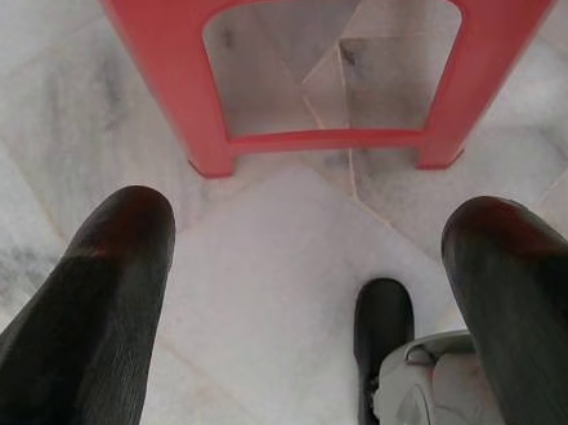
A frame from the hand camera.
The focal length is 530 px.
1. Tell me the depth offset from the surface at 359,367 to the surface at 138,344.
Approximately -543 millimeters.
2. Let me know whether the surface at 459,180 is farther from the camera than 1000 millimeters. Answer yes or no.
No.
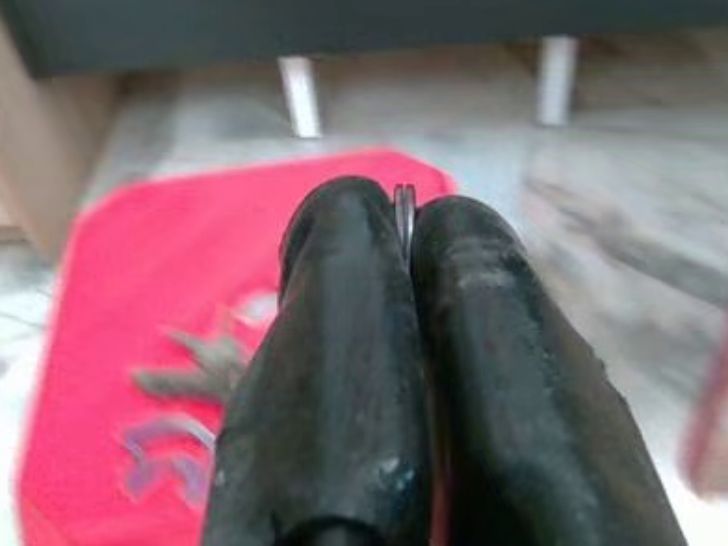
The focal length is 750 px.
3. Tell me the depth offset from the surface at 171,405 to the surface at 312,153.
Approximately 838 millimeters.
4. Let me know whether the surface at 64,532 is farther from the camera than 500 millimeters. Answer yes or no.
No.
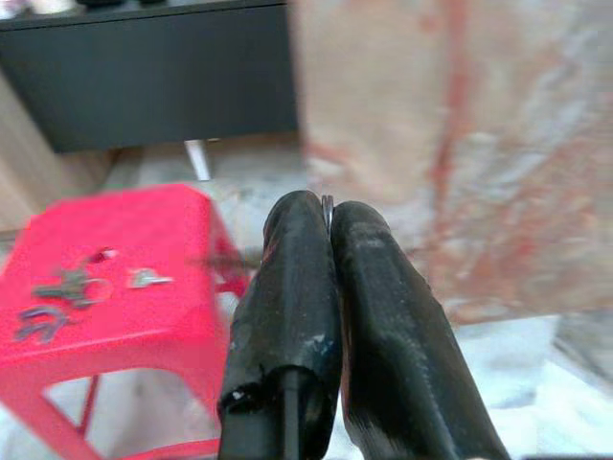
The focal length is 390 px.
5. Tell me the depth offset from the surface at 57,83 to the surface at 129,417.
Approximately -136 millimeters.
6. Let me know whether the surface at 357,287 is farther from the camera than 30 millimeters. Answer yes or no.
Yes.
